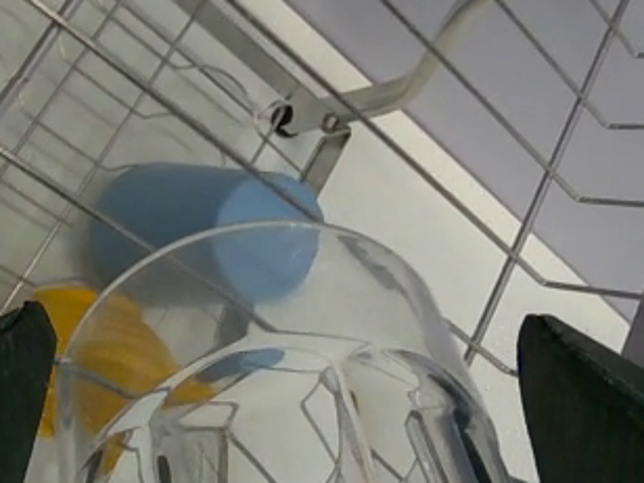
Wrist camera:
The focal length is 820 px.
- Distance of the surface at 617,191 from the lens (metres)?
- Close to 0.620 metres.
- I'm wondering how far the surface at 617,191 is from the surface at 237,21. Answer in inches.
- My estimate is 12.3 inches.
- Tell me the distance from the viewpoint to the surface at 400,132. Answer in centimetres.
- Roughly 65.5 centimetres from the viewpoint.
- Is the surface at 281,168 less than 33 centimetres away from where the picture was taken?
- No.
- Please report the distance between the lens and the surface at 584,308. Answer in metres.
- That's 0.791 metres.
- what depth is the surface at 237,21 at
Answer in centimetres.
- 52.5 centimetres, roughly.
